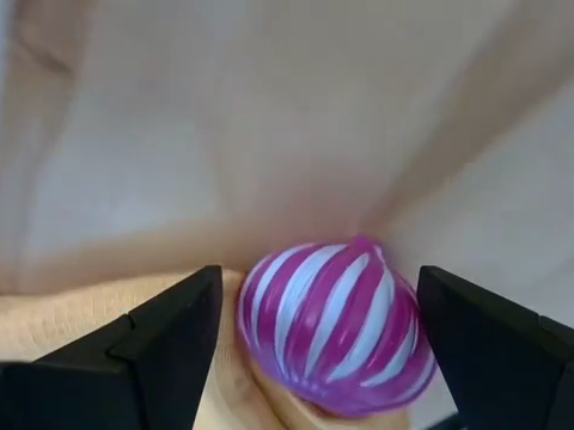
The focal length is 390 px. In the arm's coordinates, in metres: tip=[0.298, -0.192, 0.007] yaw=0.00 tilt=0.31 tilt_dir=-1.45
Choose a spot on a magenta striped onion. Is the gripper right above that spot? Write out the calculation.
Magenta striped onion: pixel (331, 330)
Spot straight below the gripper: (329, 287)
Error right in the picture ≈ -0.001 m
Error up in the picture ≈ -0.002 m
Picture right, in the arm's axes = (cos(yaw), sin(yaw)) = (cos(0.00), sin(0.00)) = (1.000, 0.000)
Picture up, in the arm's axes = (-sin(yaw), cos(yaw)) = (0.000, 1.000)
Move = error right * picture right + error up * picture up = -0.001 * (1.000, 0.000) + (-0.002) * (0.000, 1.000) = (-0.001, -0.002) m
New position = tip + move = (0.298, -0.192) + (-0.001, -0.002) = (0.297, -0.194) m
Distance to move = sqrt((-0.001)^2 + (-0.002)^2) = 0.002 m
Lined up (within 0.02 m)? 0.002 < 0.02, so yes
